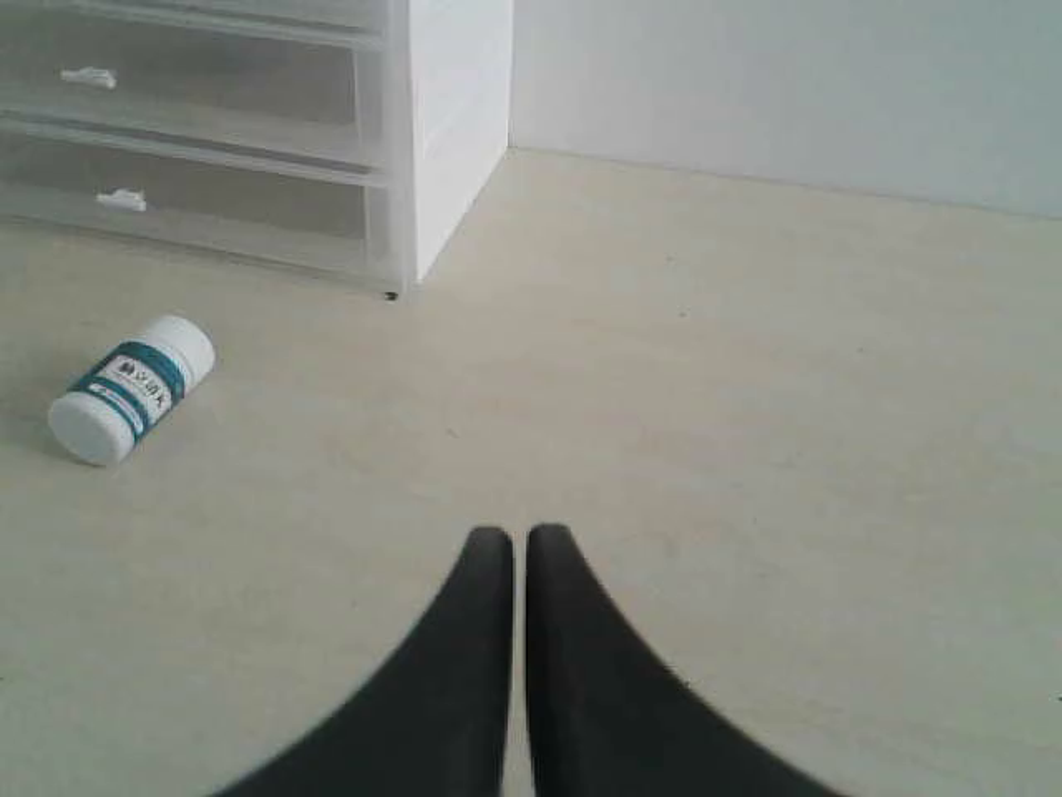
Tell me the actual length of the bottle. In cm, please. 8 cm.
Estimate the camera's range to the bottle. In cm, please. 37 cm.
